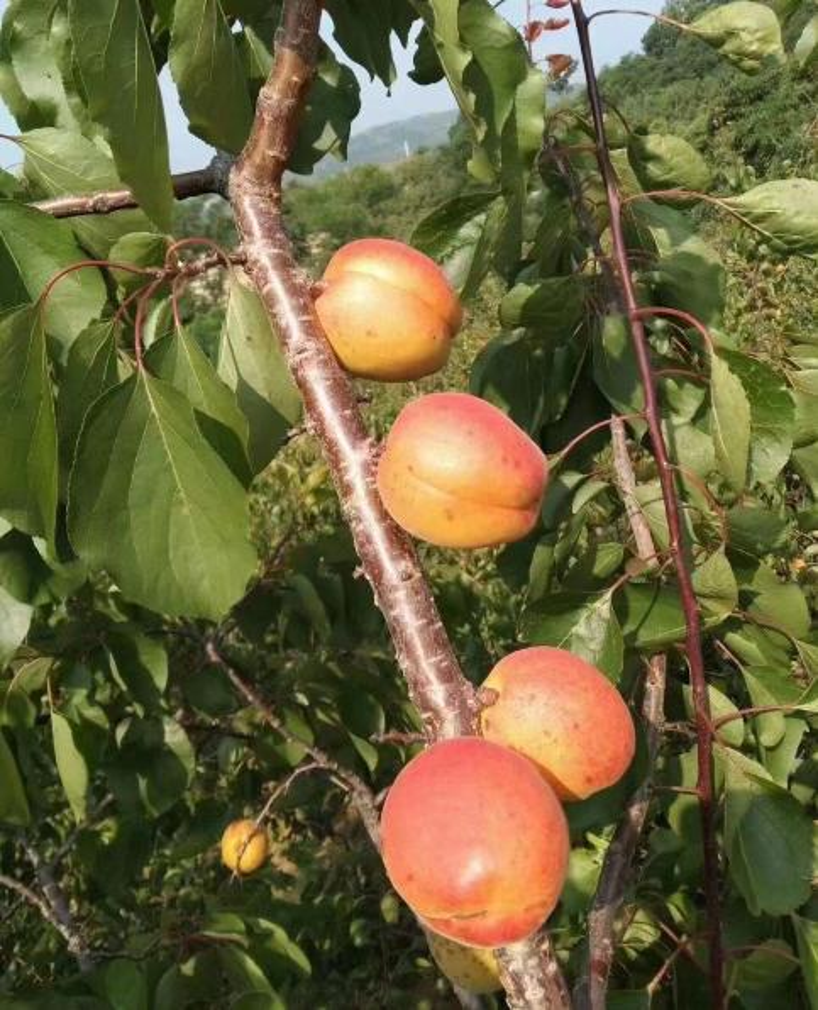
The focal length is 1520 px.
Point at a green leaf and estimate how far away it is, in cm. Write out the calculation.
Position in the image: (158, 504)
Endpoints: (109, 390), (214, 619)
Apparent size = √((214 − 109)² + (619 − 390)²) = 252 px
Physical size ≈ 7.5 cm
Depth = focal length × physical size ÷ apparent size = 1520 × 7.5 ÷ 252 = 45.2 cm
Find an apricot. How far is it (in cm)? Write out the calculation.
Position in the image: (475, 843)
Endpoints: (437, 744), (514, 941)
Apparent size = √((514 − 437)² + (941 − 744)²) = 212 px
Physical size ≈ 5.2 cm
Depth = focal length × physical size ÷ apparent size = 1520 × 5.2 ÷ 212 = 37.3 cm
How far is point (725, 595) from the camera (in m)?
0.565
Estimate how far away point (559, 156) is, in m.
0.634
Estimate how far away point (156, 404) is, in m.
0.444
